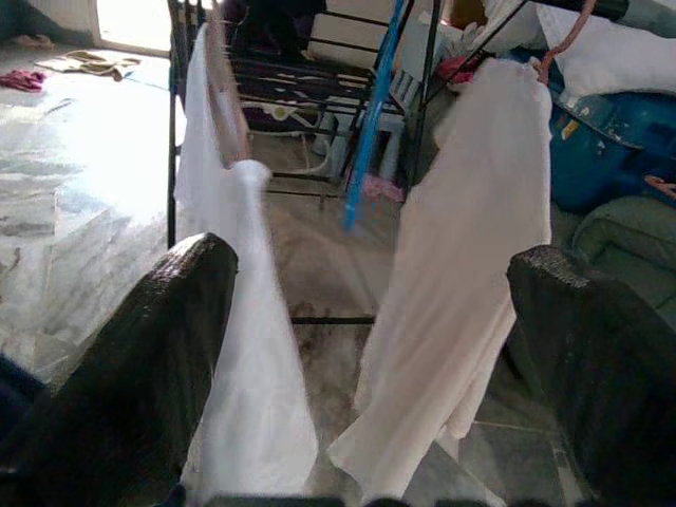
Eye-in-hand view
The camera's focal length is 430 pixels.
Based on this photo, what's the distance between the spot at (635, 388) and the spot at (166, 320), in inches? I get 2.8 in.
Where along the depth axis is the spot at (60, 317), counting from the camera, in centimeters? About 93.5 cm from the camera.
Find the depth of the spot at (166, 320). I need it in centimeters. It's 6.7 cm away.
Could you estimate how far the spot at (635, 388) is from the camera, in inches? Close to 2.5 in.
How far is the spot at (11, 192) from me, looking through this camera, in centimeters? Its depth is about 122.4 cm.
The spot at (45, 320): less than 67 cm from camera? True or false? False
